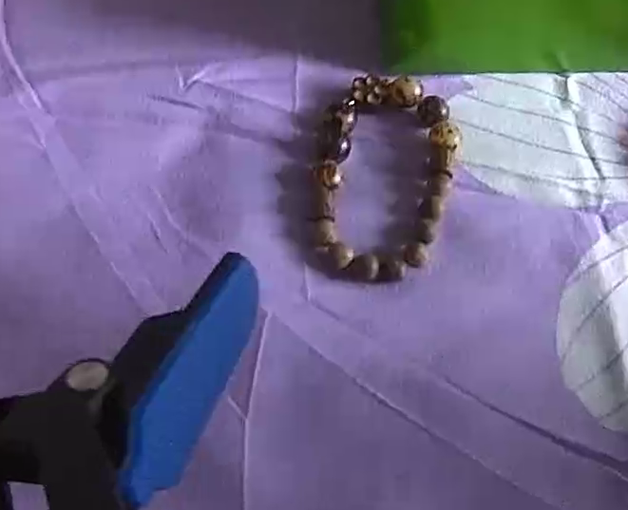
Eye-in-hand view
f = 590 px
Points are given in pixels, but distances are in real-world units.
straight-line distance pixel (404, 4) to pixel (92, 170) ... 0.117 m.
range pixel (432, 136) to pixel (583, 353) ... 0.085 m.
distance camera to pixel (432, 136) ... 0.185 m.
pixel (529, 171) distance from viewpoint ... 0.186 m.
